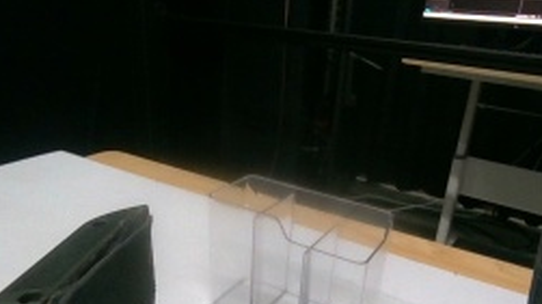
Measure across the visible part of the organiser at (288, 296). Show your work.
Actual size ≈ 13.0 cm
Edges: (211, 245), (378, 290)
Size in the image = √((378 − 211)² + (290 − 245)²) = 173 px
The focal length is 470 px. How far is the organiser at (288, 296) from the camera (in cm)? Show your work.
Distance from the camera = focal length × actual size ÷ size in the image = 470 × 13.0 ÷ 173 = 35.3 cm
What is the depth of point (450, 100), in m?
2.037
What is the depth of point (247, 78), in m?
1.665
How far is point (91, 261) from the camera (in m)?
0.076
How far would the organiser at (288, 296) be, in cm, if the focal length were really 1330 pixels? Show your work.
Distance from the camera = focal length × actual size ÷ size in the image = 1330 × 13.0 ÷ 173 = 99.9 cm
